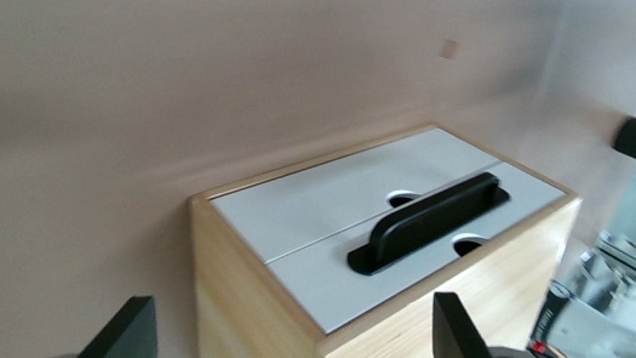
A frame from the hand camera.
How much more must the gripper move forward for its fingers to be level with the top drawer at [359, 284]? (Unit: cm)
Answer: 18
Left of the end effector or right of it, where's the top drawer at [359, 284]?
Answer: right
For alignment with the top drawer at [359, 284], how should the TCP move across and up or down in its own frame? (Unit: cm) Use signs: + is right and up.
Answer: [3, -7]
